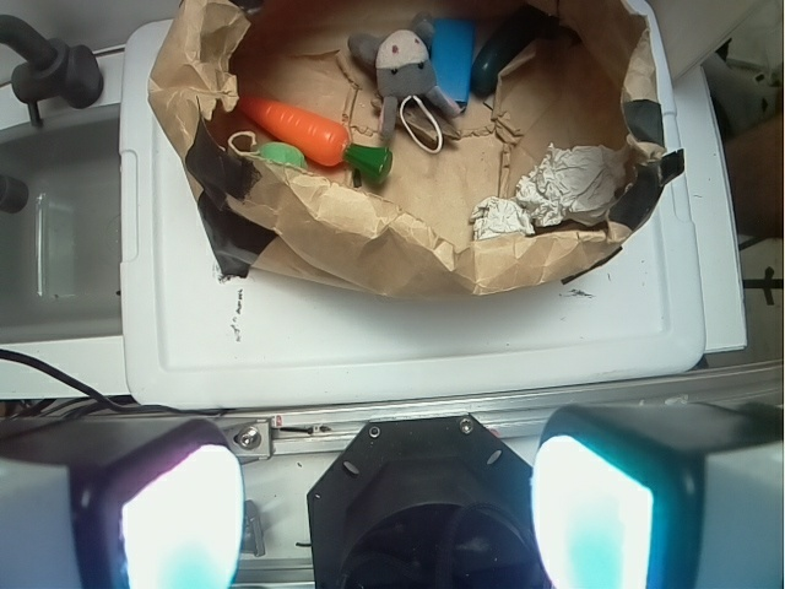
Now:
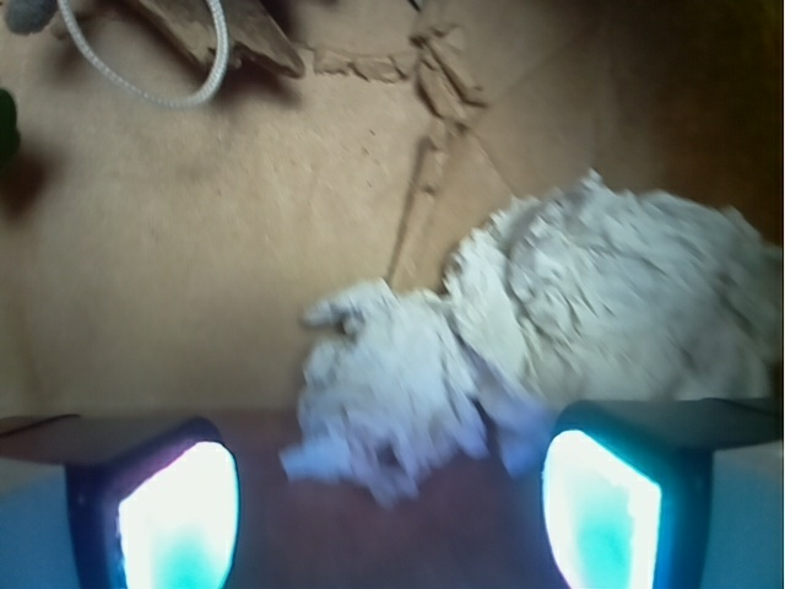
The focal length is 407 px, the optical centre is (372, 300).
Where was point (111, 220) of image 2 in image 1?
[405, 193]
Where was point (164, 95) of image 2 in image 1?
[416, 153]
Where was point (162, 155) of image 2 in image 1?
[418, 171]
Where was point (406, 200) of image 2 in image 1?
[499, 172]
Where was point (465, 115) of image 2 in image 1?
[515, 140]
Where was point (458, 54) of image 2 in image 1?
[508, 121]
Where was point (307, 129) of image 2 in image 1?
[461, 156]
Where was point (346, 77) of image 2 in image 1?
[471, 137]
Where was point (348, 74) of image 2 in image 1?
[472, 135]
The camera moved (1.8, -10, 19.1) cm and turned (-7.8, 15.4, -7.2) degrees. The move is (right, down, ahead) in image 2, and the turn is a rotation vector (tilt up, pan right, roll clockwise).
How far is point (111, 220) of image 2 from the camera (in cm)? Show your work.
Same point in image 1: (405, 193)
Lens distortion: too large to triangulate
Depth ≈ 8.9 cm
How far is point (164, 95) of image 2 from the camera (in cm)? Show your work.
Same point in image 1: (416, 153)
Lens distortion: too large to triangulate
Depth ≈ 8.9 cm
